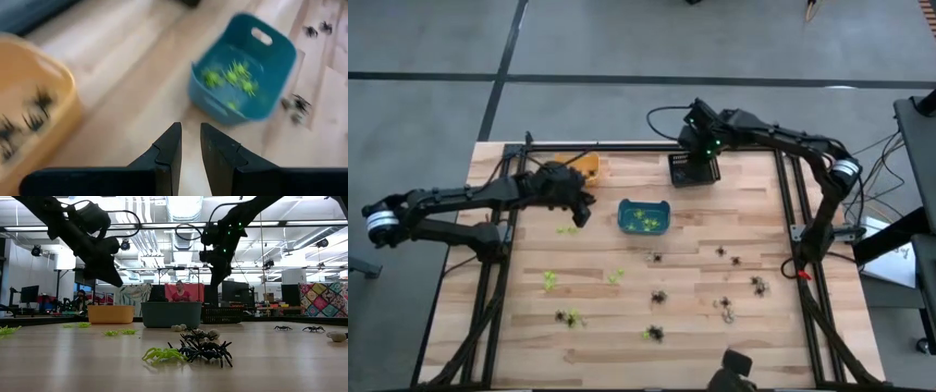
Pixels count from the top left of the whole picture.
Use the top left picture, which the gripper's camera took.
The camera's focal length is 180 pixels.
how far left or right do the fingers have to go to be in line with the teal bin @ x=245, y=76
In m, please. 0.097 meters to the right, roughly.
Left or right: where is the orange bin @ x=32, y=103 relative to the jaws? For the orange bin @ x=32, y=103, it's left.
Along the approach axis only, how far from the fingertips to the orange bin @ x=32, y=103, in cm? Around 8.5 centimeters forward.
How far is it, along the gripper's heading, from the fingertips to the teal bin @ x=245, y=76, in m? 0.170 meters.
